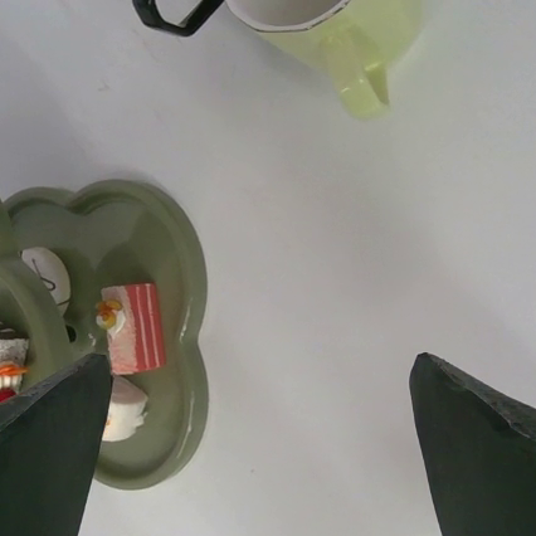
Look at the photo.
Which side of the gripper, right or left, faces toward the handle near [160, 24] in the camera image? Left
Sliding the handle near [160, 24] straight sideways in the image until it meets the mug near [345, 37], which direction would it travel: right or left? Right
